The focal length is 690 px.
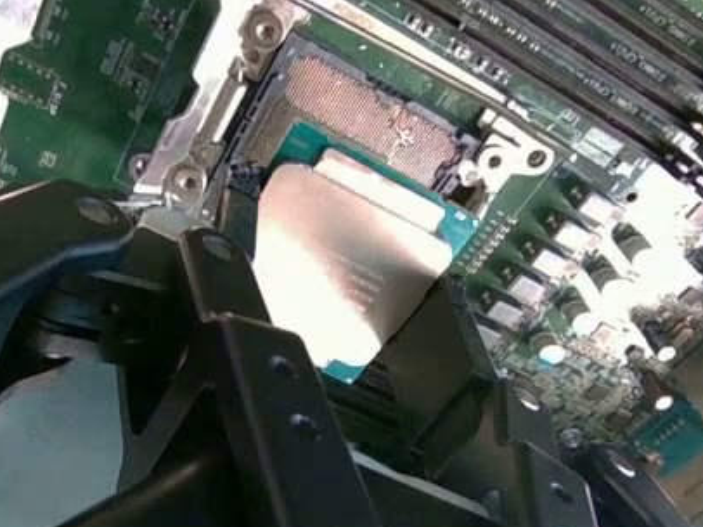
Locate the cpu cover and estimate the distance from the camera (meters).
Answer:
(11,33), 0.125 meters

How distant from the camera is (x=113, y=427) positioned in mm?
197

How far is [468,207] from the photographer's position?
202mm

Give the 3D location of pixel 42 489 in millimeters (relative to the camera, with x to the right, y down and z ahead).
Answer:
(-80, 59, 167)

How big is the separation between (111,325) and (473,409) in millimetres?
66

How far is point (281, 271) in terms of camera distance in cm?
14.7

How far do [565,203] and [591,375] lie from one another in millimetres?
68

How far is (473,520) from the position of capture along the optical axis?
3.55 inches

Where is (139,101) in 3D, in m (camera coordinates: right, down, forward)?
(-0.057, -0.044, 0.182)

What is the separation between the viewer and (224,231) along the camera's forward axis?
0.12m

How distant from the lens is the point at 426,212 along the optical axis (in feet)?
0.48

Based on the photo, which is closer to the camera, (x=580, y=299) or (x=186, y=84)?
(x=186, y=84)

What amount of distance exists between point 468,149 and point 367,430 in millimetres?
109

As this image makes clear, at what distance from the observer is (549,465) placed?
101 millimetres

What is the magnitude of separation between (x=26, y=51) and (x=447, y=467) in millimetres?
146

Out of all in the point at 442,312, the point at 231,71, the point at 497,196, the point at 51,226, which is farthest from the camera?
the point at 497,196

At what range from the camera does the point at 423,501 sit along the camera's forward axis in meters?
0.09

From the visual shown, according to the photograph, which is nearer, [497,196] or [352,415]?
[497,196]
